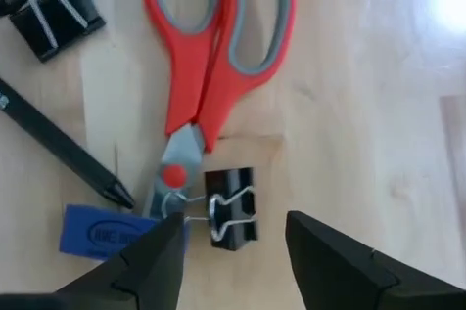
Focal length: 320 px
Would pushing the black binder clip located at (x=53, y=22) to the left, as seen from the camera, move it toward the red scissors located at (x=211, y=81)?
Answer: no
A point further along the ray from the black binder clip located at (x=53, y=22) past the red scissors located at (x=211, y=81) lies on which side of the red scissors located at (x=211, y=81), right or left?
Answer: right
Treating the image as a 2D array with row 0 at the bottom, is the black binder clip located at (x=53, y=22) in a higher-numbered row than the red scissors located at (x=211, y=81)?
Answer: yes
